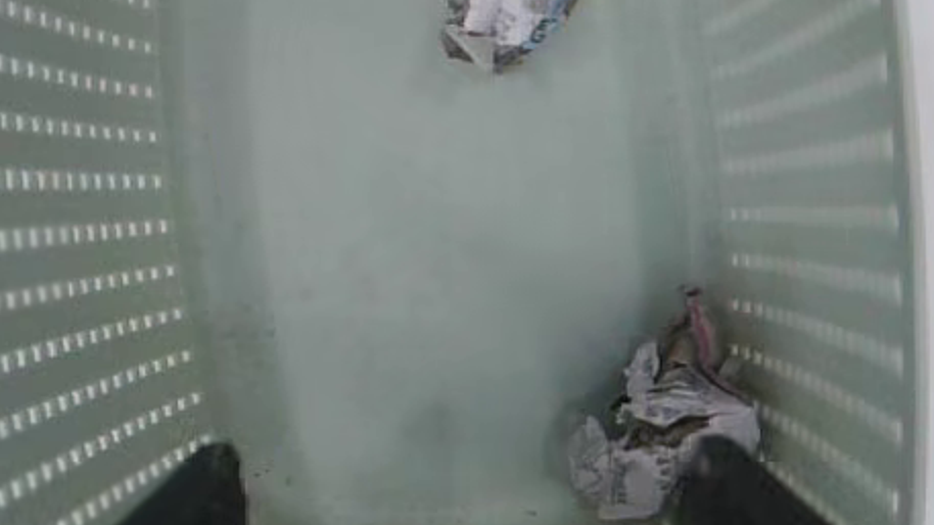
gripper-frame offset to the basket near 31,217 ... left by 8.0 cm / up by 0.1 cm / forward by 8.1 cm
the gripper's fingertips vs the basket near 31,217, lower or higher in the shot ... lower
